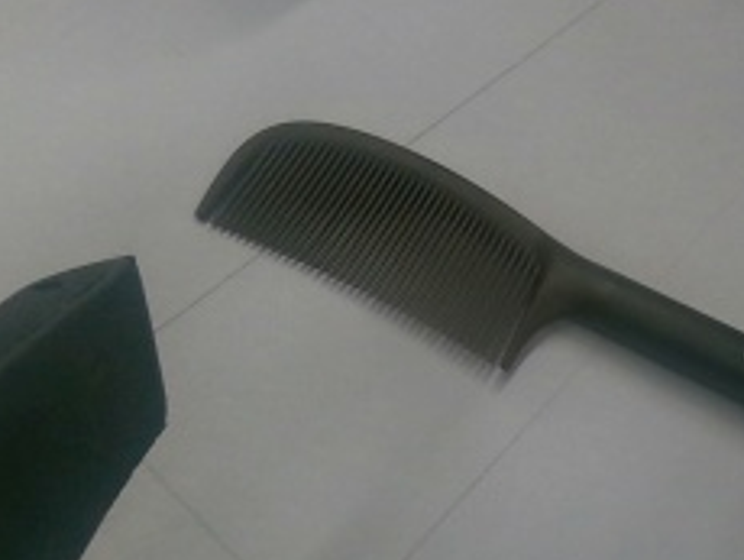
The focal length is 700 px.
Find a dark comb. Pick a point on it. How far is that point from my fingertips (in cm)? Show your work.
Where the fingertips would meet: pixel (493, 316), depth ~ 10.8 cm
Dark comb: pixel (425, 241), depth ~ 21.6 cm
Ahead = object depth - fingertip depth = 21.6 - 10.8 = 10.8 cm
Right of the fingertips ~ -1.6 cm
Down from the fingertips ~ -2.8 cm
Total distance = sqrt(ahead**2 + right**2 + down**2) = sqrt(10.8**2 + (-1.6)**2 + (-2.8)**2) = 11.3 cm
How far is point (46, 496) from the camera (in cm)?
6.8
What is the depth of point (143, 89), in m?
0.228
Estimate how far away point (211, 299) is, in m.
0.203
